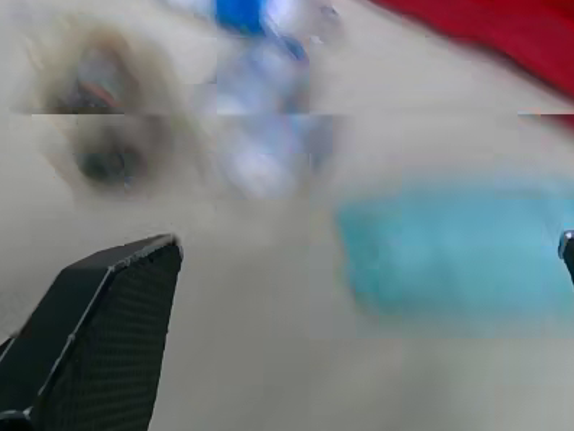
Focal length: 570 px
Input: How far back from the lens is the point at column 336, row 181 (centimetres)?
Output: ~23.1 centimetres
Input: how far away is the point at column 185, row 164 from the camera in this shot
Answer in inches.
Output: ~9.2 inches
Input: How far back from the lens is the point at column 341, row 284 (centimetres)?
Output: ~19.2 centimetres
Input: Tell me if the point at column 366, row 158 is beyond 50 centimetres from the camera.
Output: no
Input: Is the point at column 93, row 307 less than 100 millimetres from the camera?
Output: yes
